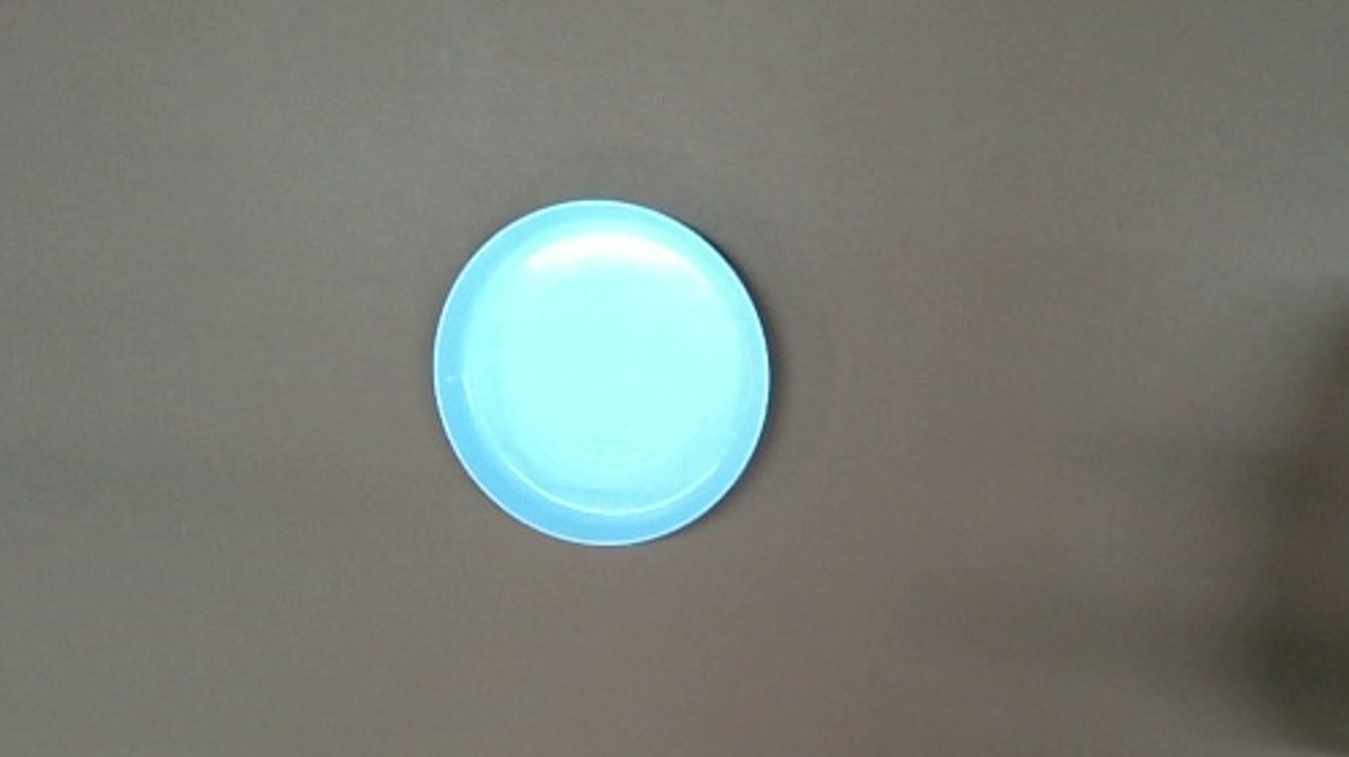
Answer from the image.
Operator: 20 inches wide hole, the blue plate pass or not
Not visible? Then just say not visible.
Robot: yep
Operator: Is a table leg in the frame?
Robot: nope
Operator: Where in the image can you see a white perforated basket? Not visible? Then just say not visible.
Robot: not visible
